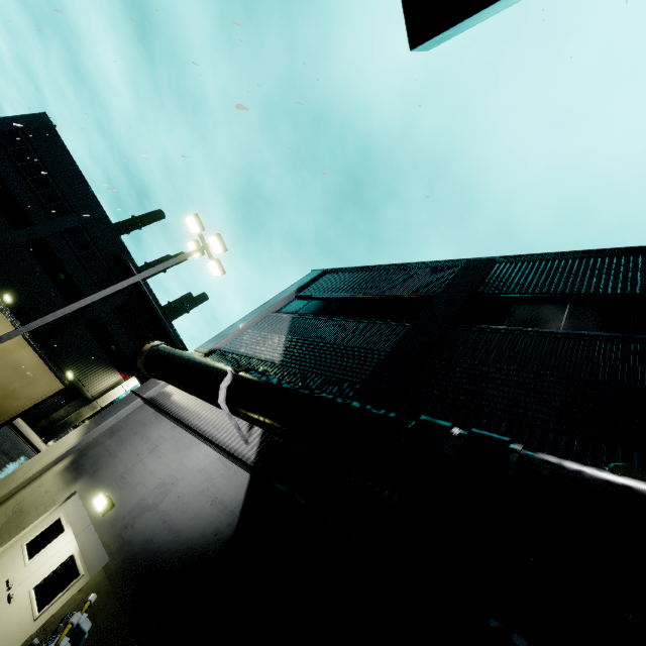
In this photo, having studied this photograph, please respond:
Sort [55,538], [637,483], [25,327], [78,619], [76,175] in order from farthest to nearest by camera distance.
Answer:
[76,175] → [25,327] → [55,538] → [637,483] → [78,619]

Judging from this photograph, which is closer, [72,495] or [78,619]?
[78,619]

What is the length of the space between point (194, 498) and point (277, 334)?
21.1 feet

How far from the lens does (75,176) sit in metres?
29.6

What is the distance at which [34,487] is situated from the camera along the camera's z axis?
8508mm

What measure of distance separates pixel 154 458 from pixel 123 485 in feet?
2.57

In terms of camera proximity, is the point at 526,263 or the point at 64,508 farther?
the point at 526,263

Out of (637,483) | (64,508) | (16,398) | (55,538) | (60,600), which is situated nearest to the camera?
(637,483)

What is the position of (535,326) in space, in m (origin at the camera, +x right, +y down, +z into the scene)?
(5.12, 0.09, 7.79)

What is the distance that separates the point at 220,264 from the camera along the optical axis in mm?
12719

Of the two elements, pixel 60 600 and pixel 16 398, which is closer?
pixel 60 600

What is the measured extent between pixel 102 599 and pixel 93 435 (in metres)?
5.75

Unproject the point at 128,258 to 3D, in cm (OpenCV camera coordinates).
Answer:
(-1993, -657, 3312)

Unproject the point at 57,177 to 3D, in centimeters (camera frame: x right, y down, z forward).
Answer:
(-2362, -1295, 2869)

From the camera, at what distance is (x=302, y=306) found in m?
14.0

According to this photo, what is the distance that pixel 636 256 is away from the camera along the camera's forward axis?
8.76 m

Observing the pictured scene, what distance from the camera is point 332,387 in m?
8.09

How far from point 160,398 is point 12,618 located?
5693 millimetres

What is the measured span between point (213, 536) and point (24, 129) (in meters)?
37.2

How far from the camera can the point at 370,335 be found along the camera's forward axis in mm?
9695

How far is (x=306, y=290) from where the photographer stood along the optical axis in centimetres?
1541

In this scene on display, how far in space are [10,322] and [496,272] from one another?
56.7 ft

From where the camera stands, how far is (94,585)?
17.8 ft
